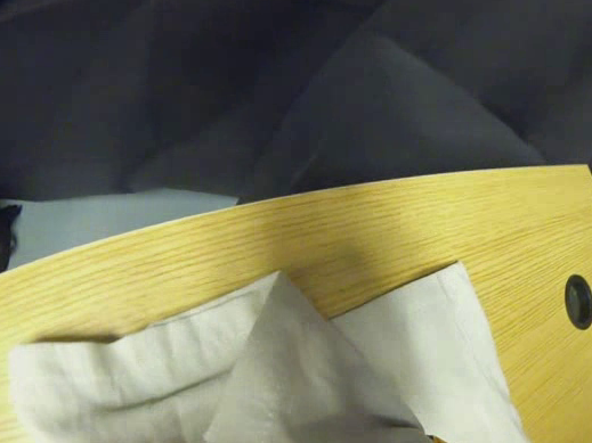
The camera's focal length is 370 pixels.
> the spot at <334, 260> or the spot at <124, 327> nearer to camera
spot at <124, 327>
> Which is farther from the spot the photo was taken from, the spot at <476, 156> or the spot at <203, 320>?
spot at <476, 156>
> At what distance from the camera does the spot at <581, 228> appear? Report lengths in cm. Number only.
29.8
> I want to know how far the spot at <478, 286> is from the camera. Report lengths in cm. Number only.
23.6
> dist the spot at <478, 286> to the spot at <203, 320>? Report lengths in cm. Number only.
19.1
